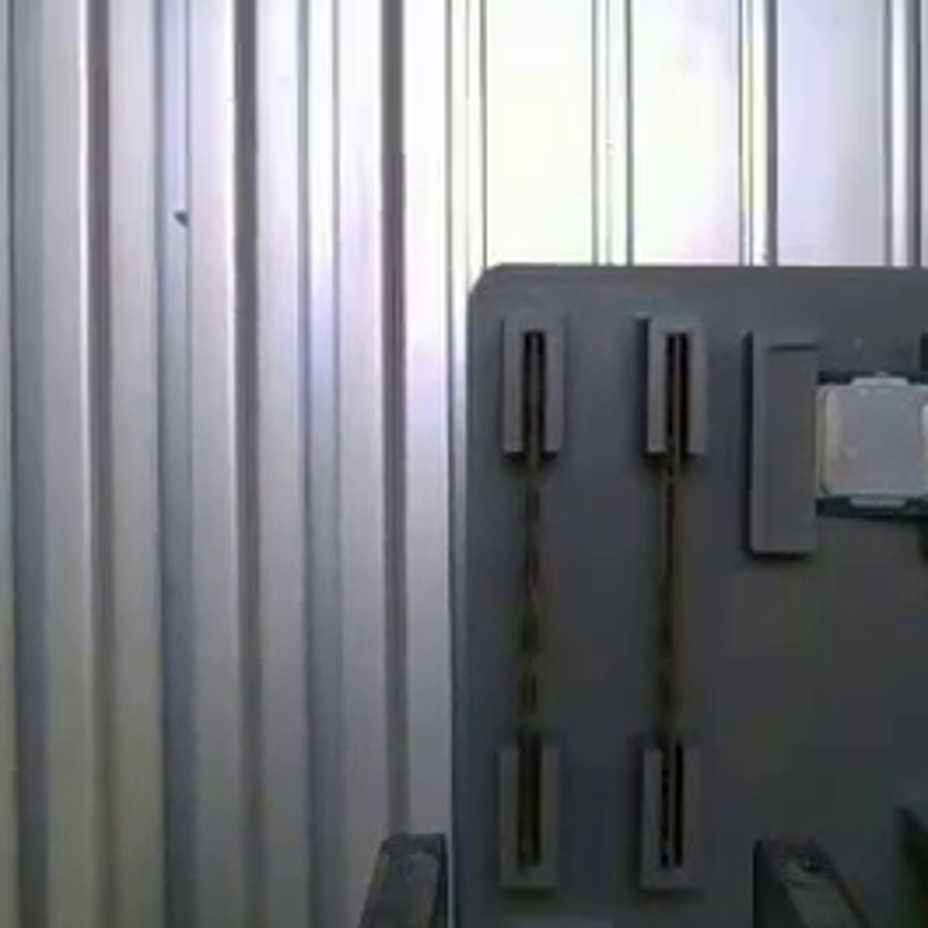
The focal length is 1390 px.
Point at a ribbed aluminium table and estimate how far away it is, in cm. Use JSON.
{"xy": [85, 474], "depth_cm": 37.2}
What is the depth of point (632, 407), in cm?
36.4
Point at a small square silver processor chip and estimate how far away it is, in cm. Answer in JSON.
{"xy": [887, 439], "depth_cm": 35.6}
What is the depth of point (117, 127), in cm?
37.0
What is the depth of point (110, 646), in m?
0.373
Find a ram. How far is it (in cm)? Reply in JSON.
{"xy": [667, 611], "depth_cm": 36.2}
